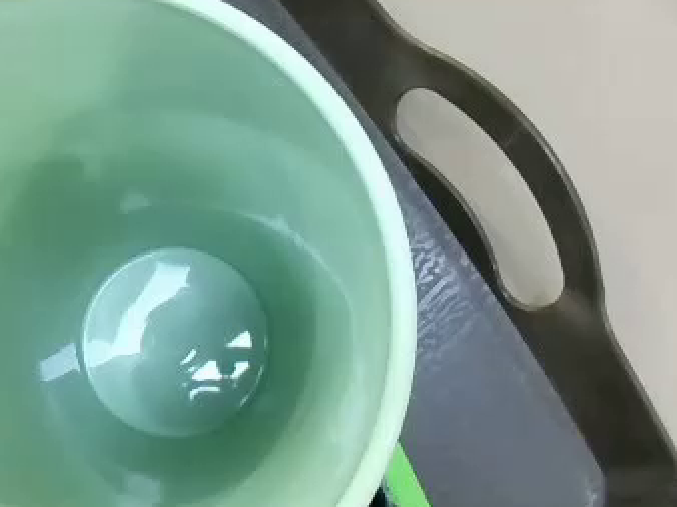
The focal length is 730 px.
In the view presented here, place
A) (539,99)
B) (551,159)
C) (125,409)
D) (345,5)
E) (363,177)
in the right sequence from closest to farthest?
(363,177) → (125,409) → (551,159) → (345,5) → (539,99)

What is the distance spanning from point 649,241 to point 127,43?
23.0cm

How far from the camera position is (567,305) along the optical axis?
0.776 feet

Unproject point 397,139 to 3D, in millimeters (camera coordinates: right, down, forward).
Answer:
(21, -40, 254)

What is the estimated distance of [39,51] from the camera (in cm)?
9.1

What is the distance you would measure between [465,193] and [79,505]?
17.5 centimetres

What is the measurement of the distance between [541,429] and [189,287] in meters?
0.136

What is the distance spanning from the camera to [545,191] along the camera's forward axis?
0.743 ft

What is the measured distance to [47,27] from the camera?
0.287ft

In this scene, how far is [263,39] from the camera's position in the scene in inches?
3.31

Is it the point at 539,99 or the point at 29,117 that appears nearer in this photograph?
the point at 29,117

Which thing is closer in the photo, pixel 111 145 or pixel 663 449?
pixel 111 145

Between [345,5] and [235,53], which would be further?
[345,5]

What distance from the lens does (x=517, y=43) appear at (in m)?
0.271

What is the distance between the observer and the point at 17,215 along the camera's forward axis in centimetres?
12.8

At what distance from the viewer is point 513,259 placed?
258mm

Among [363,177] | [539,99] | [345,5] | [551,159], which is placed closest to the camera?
[363,177]

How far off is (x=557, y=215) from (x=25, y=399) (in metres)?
0.166

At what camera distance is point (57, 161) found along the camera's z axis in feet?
0.399

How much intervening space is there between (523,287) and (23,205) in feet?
0.598

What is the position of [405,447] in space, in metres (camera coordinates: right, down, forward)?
(0.024, 0.065, 0.241)

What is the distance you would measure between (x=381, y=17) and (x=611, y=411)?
0.155 m

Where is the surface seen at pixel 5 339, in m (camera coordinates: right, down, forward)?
(-0.071, 0.019, 0.144)
